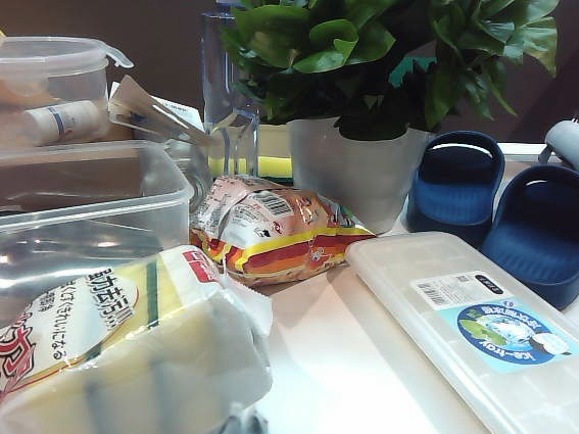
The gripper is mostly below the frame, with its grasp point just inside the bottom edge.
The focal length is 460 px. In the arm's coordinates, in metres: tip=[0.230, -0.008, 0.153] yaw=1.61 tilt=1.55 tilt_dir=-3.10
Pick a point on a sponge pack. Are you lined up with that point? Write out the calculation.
Sponge pack: pixel (124, 356)
Where the gripper would land if lowered vertically: below the image
Error right in the image ≈ -0.065 m
Error up in the image ≈ 0.088 m
Image right, in the arm's axes = (cos(yaw), sin(yaw)) = (cos(1.61), sin(1.61)) = (-0.039, 0.999)
Image up, in the arm's axes = (-sin(yaw), cos(yaw)) = (-0.999, -0.039)
Move = error right × image right + error up × image up = -0.065 × (-0.039, 0.999) + 0.088 × (-0.999, -0.039) = (-0.085, -0.068) m
Goal = tip + move = (0.230, -0.008) + (-0.085, -0.068) = (0.145, -0.076) m
Length of the move = √((-0.085)² + (-0.068)²) = 0.109 m
Lined up (within 0.02 m)? 0.109 ≥ 0.02, so no
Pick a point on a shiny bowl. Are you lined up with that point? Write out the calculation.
Shiny bowl: pixel (45, 261)
Where the gripper would land if lowered vertically: below the image
Error right in the image ≈ -0.153 m
Error up in the image ≈ 0.199 m
Image right, in the arm's axes = (cos(yaw), sin(yaw)) = (cos(1.61), sin(1.61)) = (-0.039, 0.999)
Image up, in the arm's axes = (-sin(yaw), cos(yaw)) = (-0.999, -0.039)
Move = error right × image right + error up × image up = -0.153 × (-0.039, 0.999) + 0.199 × (-0.999, -0.039) = (-0.193, -0.161) m
Goal = tip + move = (0.230, -0.008) + (-0.193, -0.161) = (0.037, -0.169) m
Length of the move = √((-0.193)² + (-0.161)²) = 0.251 m
Lined up (within 0.02 m)? 0.251 ≥ 0.02, so no
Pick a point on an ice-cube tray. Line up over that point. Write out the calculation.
Ice-cube tray: pixel (483, 337)
Where the gripper would land if lowered vertically: below the image
Error right in the image ≈ 0.137 m
Error up in the image ≈ 0.169 m
Image right, in the arm's axes = (cos(yaw), sin(yaw)) = (cos(1.61), sin(1.61)) = (-0.039, 0.999)
Image up, in the arm's axes = (-sin(yaw), cos(yaw)) = (-0.999, -0.039)
Move = error right × image right + error up × image up = 0.137 × (-0.039, 0.999) + 0.169 × (-0.999, -0.039) = (-0.174, 0.130) m
Goal = tip + move = (0.230, -0.008) + (-0.174, 0.130) = (0.056, 0.122) m
Length of the move = √((-0.174)² + 0.130²) = 0.217 m
Lined up before moving (within 0.02 m)? 0.217 ≥ 0.02, so no
